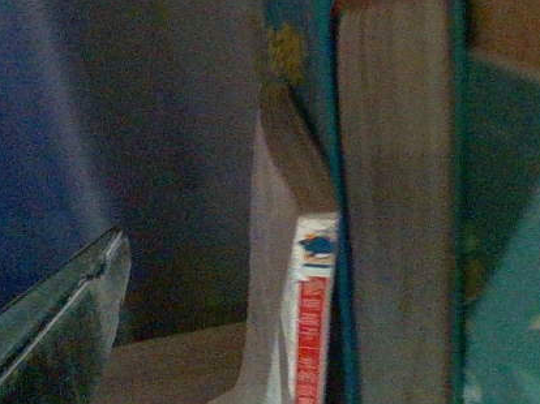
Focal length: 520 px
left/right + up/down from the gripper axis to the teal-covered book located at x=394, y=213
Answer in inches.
1.3 right, 2.2 down
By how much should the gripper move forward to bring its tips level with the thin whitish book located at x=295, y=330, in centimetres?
6.1
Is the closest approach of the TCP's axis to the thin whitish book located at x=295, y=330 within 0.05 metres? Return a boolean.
false
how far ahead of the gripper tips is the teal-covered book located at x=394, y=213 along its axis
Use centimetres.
8.4
